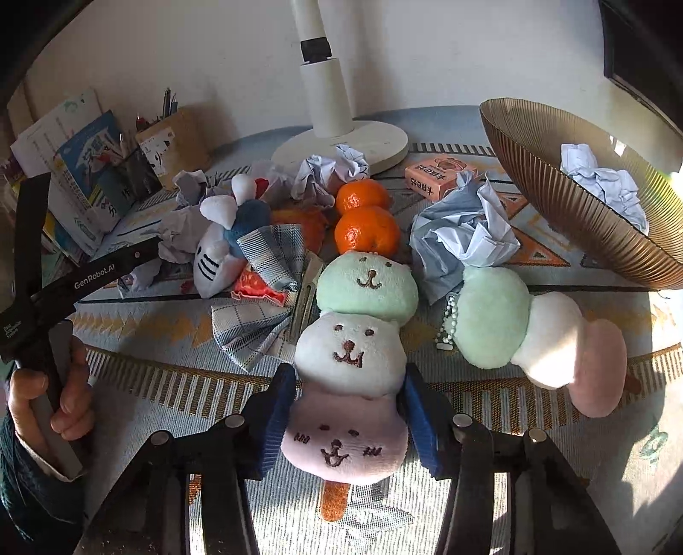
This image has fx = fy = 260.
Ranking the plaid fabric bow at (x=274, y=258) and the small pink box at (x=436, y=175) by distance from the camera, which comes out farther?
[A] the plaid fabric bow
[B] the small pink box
B
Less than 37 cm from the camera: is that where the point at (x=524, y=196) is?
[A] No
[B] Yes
B
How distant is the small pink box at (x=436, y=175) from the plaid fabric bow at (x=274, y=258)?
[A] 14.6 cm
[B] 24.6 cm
A
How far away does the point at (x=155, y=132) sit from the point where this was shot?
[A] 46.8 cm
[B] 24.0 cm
B
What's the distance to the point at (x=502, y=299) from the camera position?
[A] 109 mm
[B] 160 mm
A
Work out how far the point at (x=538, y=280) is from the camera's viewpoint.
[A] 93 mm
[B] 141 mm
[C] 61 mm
B
